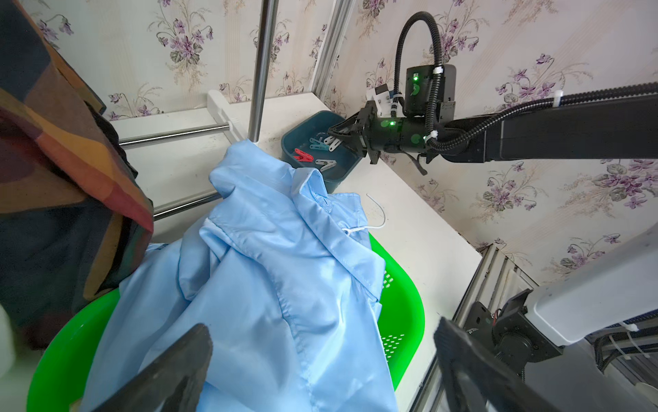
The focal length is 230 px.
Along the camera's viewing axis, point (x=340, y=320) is 221 mm out.
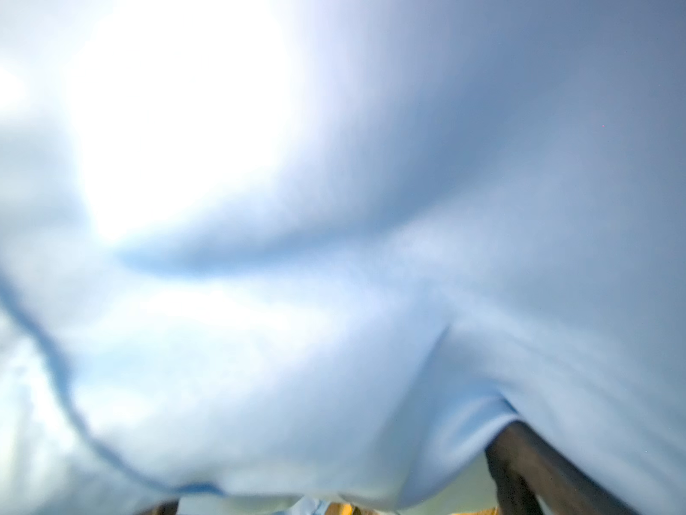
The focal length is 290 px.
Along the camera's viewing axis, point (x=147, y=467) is 70 mm out.
